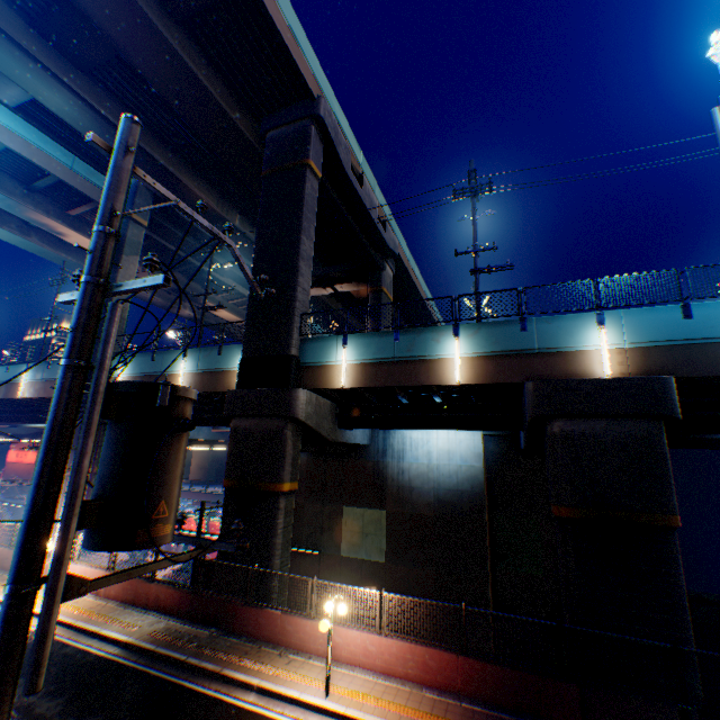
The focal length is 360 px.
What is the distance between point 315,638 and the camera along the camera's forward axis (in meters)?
11.9

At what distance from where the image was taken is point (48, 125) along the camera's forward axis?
23016mm

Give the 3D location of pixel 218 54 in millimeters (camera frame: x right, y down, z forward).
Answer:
(-7213, -15603, 18391)

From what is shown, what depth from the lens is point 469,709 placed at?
9.61 metres

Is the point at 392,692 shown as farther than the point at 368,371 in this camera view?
No

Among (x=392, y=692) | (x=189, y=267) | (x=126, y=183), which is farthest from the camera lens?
(x=189, y=267)

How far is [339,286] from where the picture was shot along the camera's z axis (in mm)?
36844

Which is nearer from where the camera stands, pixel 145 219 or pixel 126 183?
pixel 126 183

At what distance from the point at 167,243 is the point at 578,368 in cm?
3519

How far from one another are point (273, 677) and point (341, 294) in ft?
129

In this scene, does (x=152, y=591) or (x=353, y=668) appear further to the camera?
(x=152, y=591)

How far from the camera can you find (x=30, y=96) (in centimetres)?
2067

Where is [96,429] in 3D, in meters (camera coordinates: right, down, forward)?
(-2.38, 0.62, 3.24)

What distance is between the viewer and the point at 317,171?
67.0ft

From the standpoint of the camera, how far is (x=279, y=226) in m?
19.3

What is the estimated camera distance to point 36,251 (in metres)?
32.8

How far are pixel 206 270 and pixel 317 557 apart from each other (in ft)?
98.6

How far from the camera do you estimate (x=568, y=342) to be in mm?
13352

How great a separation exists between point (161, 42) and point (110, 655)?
2457 cm

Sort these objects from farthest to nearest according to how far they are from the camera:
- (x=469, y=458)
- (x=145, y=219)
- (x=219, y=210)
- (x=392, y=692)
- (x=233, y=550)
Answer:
1. (x=219, y=210)
2. (x=145, y=219)
3. (x=469, y=458)
4. (x=392, y=692)
5. (x=233, y=550)

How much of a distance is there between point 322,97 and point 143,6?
30.1 ft

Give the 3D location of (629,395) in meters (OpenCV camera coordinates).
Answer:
(8.68, 1.14, 11.59)

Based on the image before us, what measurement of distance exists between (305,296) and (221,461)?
59.4 m
